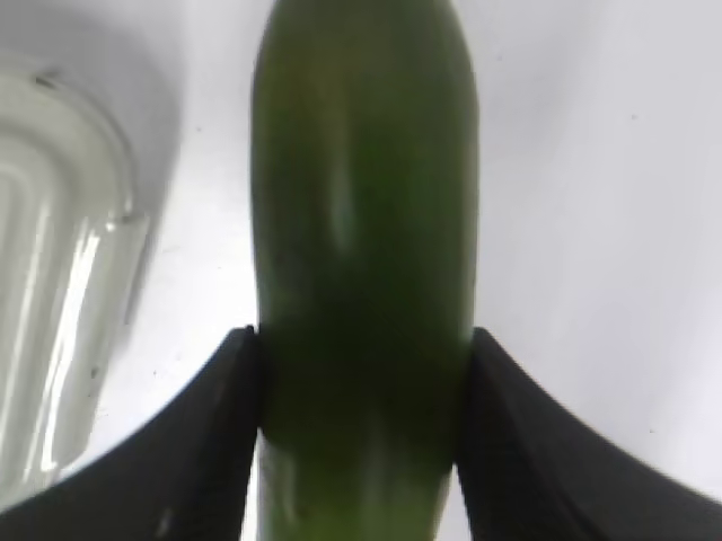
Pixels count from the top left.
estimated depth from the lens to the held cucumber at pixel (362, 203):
8.4 cm
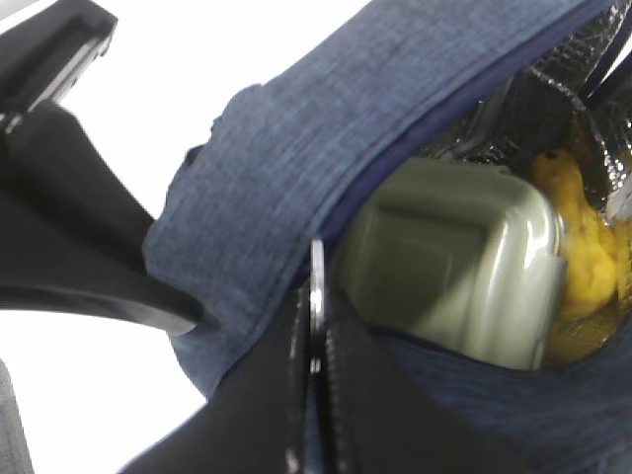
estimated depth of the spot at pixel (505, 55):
10.8 cm
